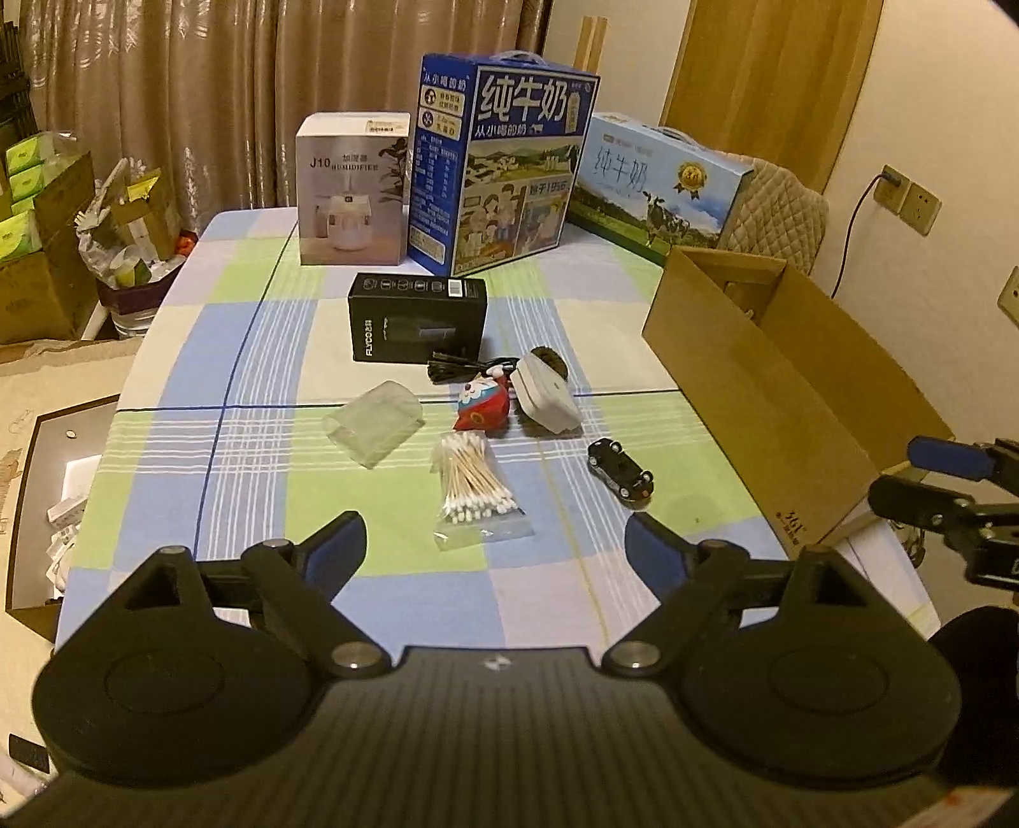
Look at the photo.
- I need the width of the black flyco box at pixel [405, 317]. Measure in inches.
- Around 3.3 in
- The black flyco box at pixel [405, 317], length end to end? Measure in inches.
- Around 4.9 in
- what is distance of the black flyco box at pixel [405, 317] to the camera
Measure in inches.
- Around 16.8 in
